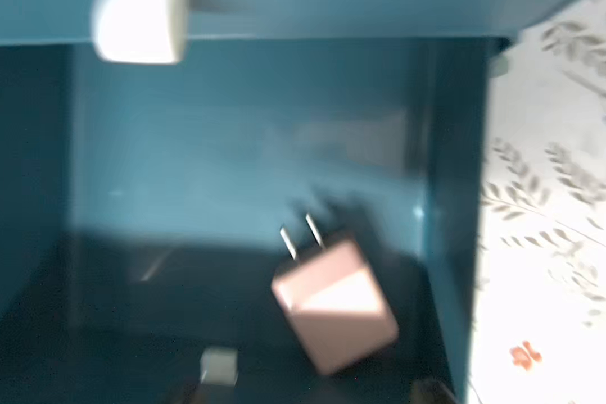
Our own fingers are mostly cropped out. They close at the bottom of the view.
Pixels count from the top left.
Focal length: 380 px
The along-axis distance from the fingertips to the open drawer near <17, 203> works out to 8 cm.
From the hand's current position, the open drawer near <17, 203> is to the left.
